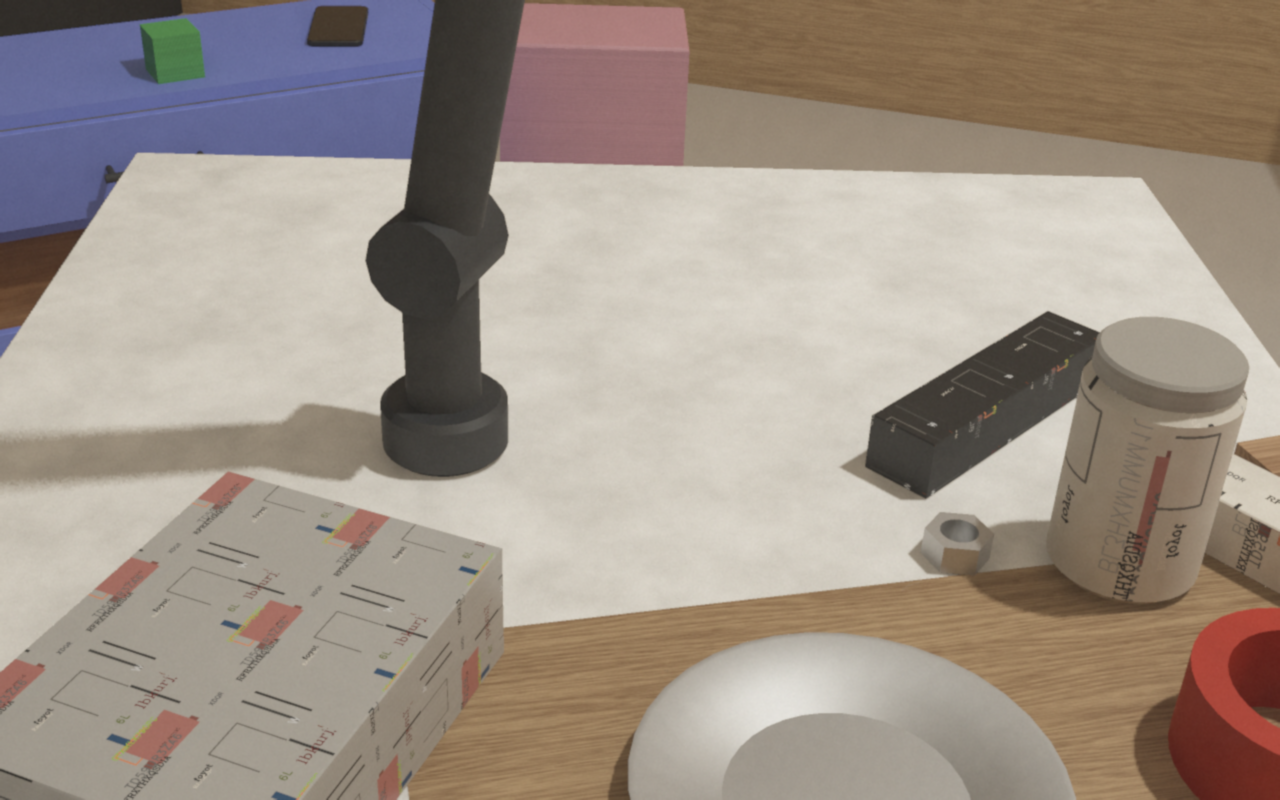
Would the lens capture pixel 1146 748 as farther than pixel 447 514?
No

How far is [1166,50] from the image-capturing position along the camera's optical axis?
346.4 centimetres

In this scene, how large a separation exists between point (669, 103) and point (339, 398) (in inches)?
52.25

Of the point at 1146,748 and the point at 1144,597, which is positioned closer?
the point at 1146,748

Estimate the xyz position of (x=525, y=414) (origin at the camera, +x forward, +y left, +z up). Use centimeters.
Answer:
(93.4, 7.0, -0.9)

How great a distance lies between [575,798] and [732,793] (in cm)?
6.9

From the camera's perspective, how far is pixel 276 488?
0.748m

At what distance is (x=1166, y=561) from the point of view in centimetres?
77.7

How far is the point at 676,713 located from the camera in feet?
2.286

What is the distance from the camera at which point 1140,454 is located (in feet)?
2.451

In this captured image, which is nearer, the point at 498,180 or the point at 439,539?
the point at 439,539

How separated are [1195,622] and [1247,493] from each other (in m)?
0.084

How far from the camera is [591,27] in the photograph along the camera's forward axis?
86.71 inches

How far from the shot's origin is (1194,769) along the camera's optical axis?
26.88 inches

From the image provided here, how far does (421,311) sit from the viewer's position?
2.696ft

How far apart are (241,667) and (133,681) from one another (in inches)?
1.70

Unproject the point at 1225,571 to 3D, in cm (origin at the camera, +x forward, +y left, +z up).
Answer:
(82.5, -31.5, -9.2)
